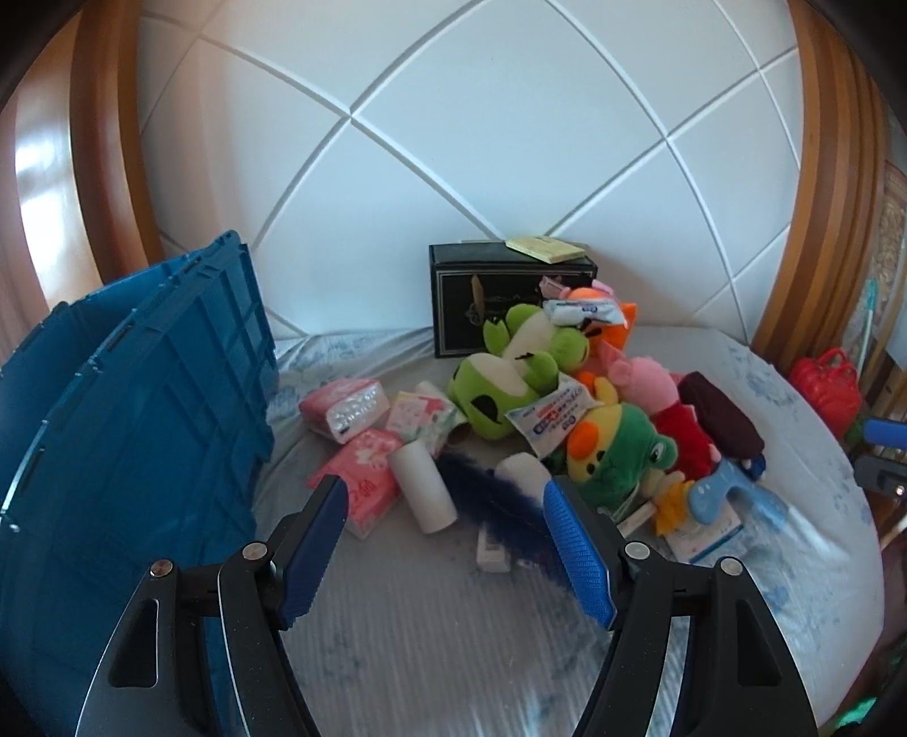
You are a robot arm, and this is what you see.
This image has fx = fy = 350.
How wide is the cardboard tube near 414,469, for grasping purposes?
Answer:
4.6cm
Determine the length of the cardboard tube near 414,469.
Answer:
10.0cm
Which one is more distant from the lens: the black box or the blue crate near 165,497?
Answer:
the black box
